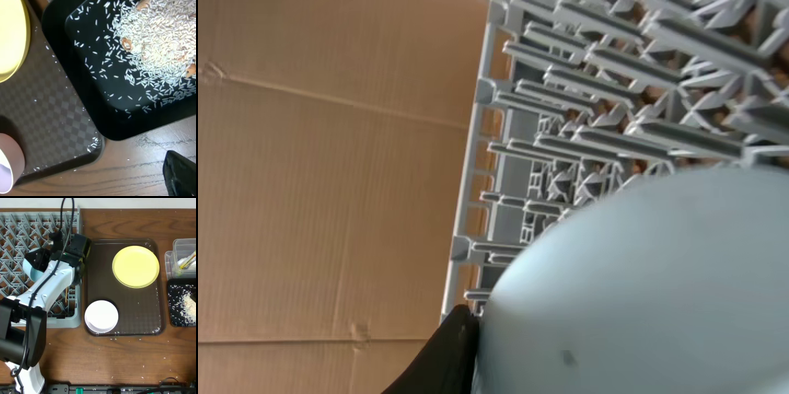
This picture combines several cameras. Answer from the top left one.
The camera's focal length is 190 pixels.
camera depth of the black tray seen at (125,121): 259 mm.
the white bowl seen at (12,155) distance to camera: 328 mm.
range the rice seen at (172,34) to the black tray seen at (125,121): 119 mm.
the rice seen at (172,34) distance to camera: 210 mm.
the point at (193,74) compared to the point at (38,13), nearer: The point at (193,74).
closer to viewer the point at (55,184) vs the point at (120,165): The point at (120,165).
lens-to-point at (15,142) distance: 353 mm.
